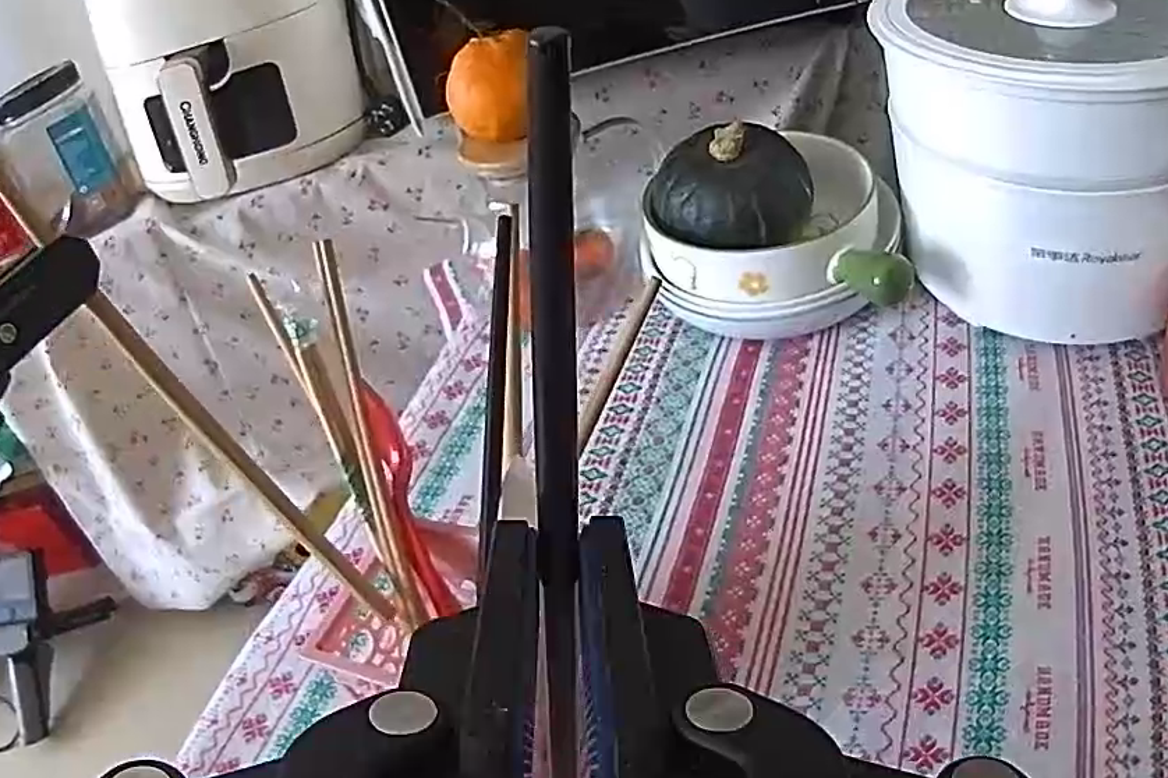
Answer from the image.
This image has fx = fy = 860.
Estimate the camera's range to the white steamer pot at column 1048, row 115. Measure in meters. 0.353
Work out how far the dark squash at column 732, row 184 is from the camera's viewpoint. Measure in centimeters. 49.3
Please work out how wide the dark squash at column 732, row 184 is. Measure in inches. 3.9
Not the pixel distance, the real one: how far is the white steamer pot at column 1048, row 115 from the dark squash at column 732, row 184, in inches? 7.6
